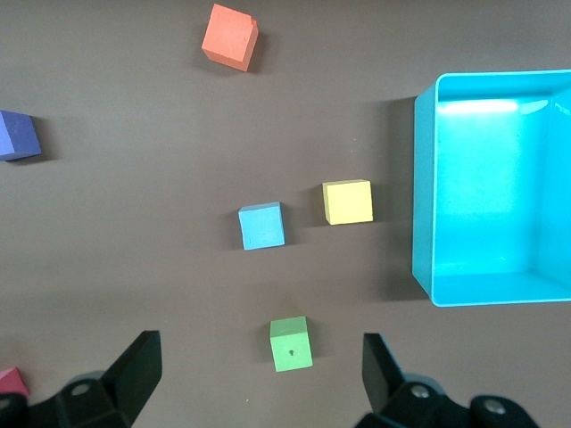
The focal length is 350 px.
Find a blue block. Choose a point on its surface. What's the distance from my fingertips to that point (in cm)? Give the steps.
Where the fingertips would meet: at (265, 341), depth ≈ 16.4 cm
Blue block: at (260, 220), depth ≈ 50.7 cm
Ahead = object depth - fingertip depth = 50.7 - 16.4 = 34.3 cm
Right of the fingertips ≈ -2.8 cm
Down from the fingertips ≈ -5.2 cm
Straight-line distance = sqrt(ahead^2 + right^2 + down^2) = sqrt(34.3^2 + (-2.8)^2 + (-5.2)^2) = 34.8 cm
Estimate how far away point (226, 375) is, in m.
0.619
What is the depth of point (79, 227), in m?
0.573
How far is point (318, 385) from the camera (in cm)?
62.5
